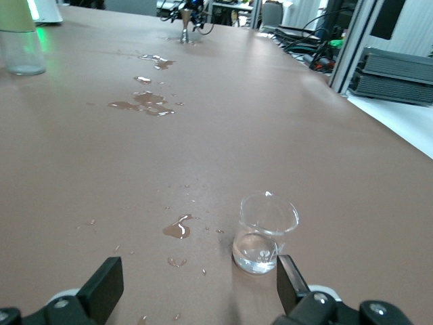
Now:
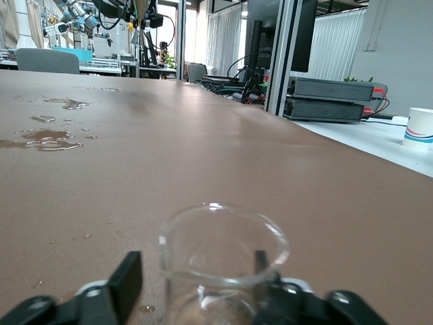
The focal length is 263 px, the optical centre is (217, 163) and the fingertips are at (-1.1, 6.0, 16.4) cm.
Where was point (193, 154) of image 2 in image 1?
[256, 129]
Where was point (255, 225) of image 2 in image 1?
[287, 208]
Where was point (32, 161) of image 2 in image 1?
[145, 124]
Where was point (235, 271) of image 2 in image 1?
[271, 228]
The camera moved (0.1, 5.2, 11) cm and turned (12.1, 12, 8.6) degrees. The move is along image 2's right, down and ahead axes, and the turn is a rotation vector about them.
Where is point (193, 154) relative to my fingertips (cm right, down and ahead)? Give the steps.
Match in image 1: (256, 129)
Lens distortion: small
With the camera's turn undone = (256, 129) rotated by (-12.1, -12, -8.6) degrees = (199, 184)
Parallax in y = 184 − 154 = 30 px
Pixels from centre = 184 − 163 = 21 px
Depth = (focal length × move down − pixels from centre × move ahead) ÷ parallax = (263 × 5.2 − 21 × 11) ÷ 30 = (1367.6 − 231) ÷ 30 = 1136.6 ÷ 30 = 37.9 cm
Right of the camera = (x − centre x) × depth ÷ focal length = (193 − 217) × 37.9 ÷ 263 = -3.5 cm
Down from the camera = (y − centre y) × depth ÷ focal length = (154 − 163) × 37.9 ÷ 263 = -1.3 cm
Offset = (right, down, depth) − fingertips = (-3.5, -1.3, 37.9) − (-1.1, 6.0, 16.4) = (-2.4, -7.3, 21.5) cm
Would the fingertips close on that exact spot? no
